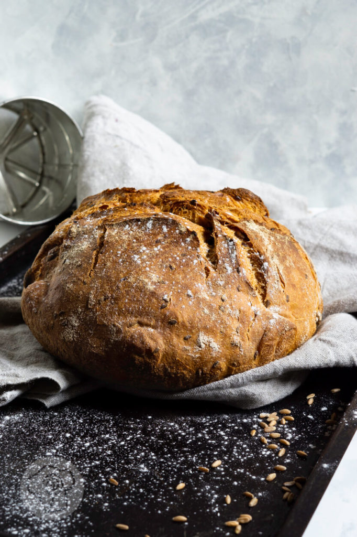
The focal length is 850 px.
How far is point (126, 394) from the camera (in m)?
0.65
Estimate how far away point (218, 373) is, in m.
0.63
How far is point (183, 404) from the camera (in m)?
0.64
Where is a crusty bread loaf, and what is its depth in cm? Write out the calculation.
Location: (170, 287)
Edges: (24, 291), (318, 285)
Apparent size = √((318 - 24)² + (291 - 285)²) = 294 px
Physical size ≈ 22.0 cm
Depth = focal length · physical size / apparent size = 850 · 22.0 / 294 = 63.6 cm
